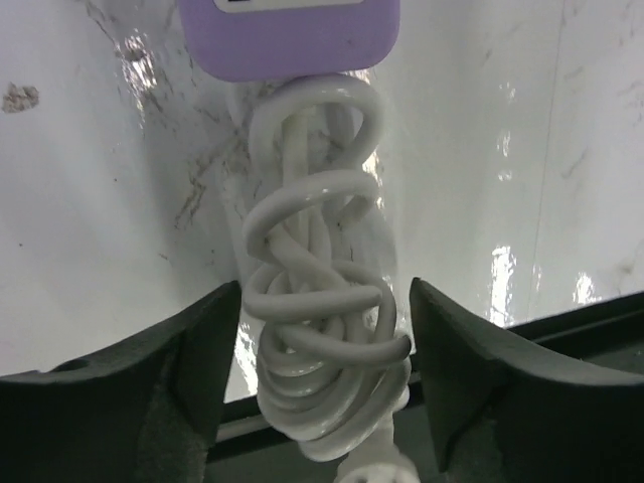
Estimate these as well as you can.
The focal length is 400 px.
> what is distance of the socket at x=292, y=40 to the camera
about 8.8 centimetres
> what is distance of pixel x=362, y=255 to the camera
about 15.6 centimetres
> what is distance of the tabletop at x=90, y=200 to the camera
about 12.6 centimetres
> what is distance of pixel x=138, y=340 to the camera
about 9.1 centimetres
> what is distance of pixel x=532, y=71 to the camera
about 13.4 centimetres
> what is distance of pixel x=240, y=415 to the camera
about 18.9 centimetres
